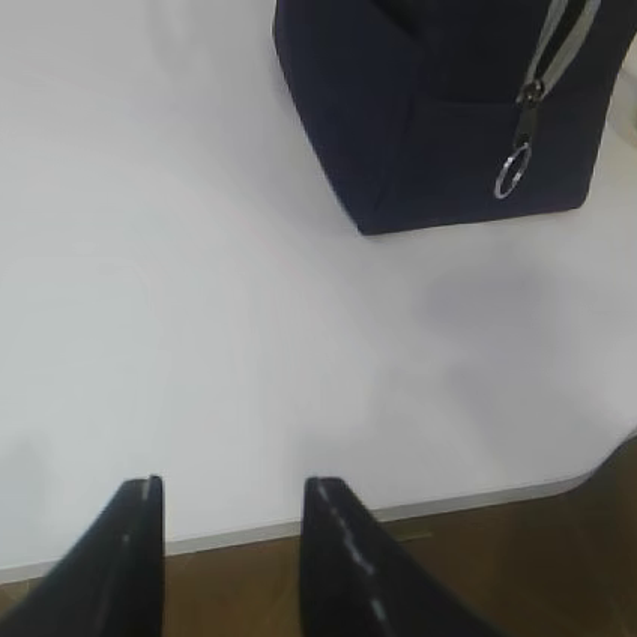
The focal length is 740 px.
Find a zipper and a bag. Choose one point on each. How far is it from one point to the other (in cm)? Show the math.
Zipper: pixel (541, 81), depth ≈ 36.8 cm
Bag: pixel (451, 111), depth ≈ 37.4 cm
Offset across the image ≈ 4.4 cm
Depth offset = 37.4 - 36.8 = 0.6 cm
Total distance = sqrt(offset across the image^2 + depth offset^2) = sqrt(4.4^2 + 0.6^2) = 4.4 cm
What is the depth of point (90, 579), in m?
0.085
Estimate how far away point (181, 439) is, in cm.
37.7
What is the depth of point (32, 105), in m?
0.534
